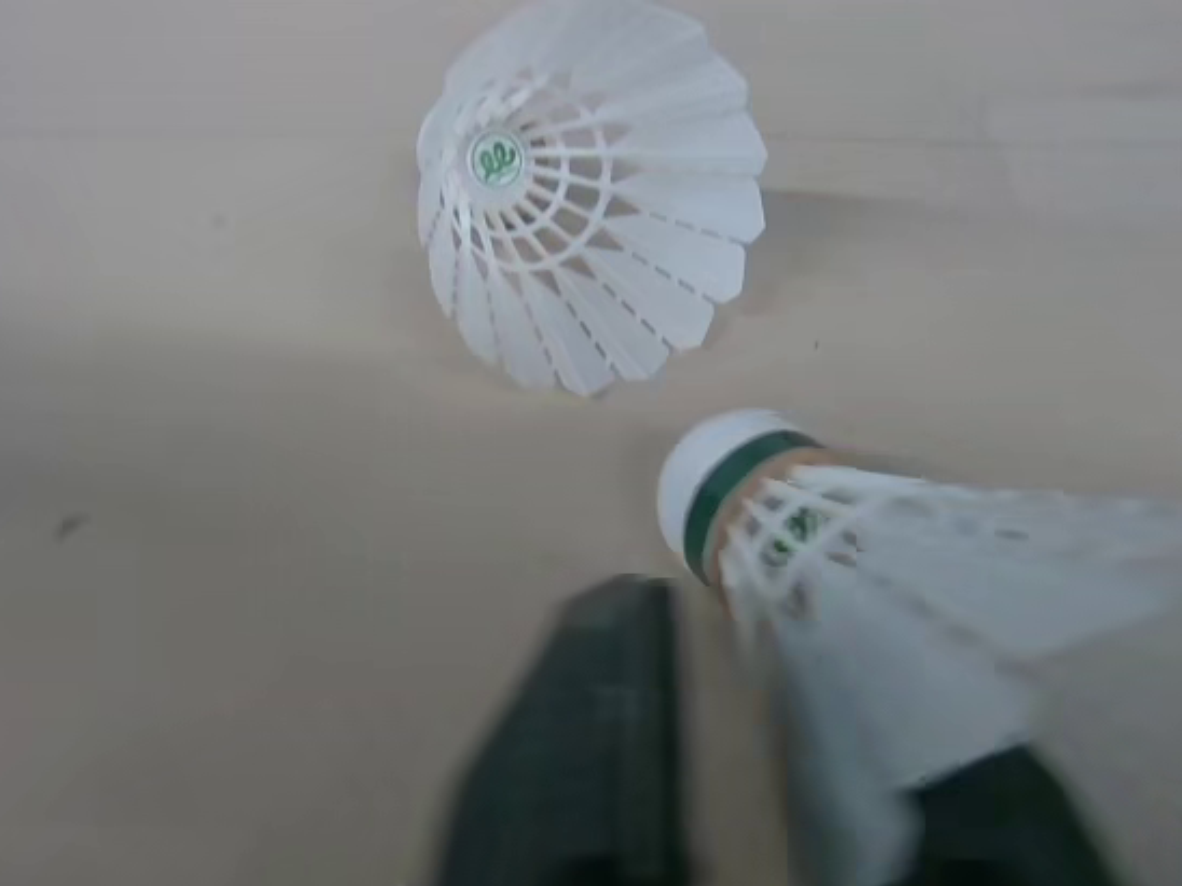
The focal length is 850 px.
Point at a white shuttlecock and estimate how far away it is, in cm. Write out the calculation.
Location: (594, 149)
Edges: (419, 197), (760, 197)
Size in the image = 760 - 419 = 341 px
Physical size ~ 6.4 cm
Depth = focal length * physical size / size in the image = 850 * 6.4 / 341 = 16.0 cm
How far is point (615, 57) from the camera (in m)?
0.15
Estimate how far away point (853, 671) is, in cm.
7.3
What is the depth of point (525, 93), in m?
0.15
